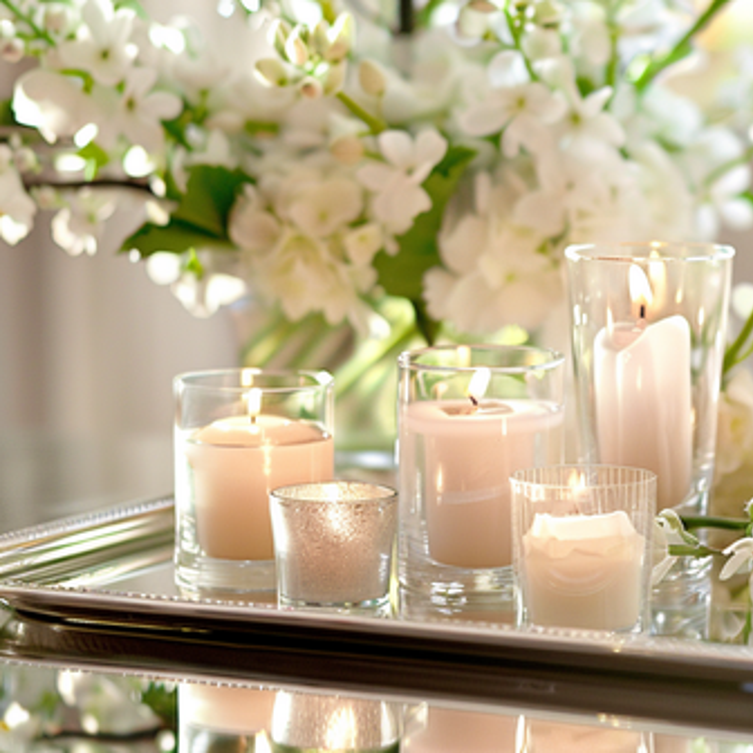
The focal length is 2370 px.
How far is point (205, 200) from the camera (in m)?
1.312
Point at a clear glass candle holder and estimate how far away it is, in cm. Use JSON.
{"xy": [651, 359], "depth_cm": 113.1}
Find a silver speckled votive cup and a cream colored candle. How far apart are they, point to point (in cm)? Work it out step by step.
Silver speckled votive cup: pixel (335, 545), depth ~ 105.6 cm
Cream colored candle: pixel (646, 395), depth ~ 113.2 cm
Difference in the image plane ~ 15.3 cm
Depth difference = 113.2 - 105.6 = 7.6 cm
Total distance = sqrt(difference in the image plane**2 + depth difference**2) = sqrt(15.3**2 + 7.6**2) = 17.1 cm
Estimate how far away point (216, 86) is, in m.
1.306
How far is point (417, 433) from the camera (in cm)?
109.4
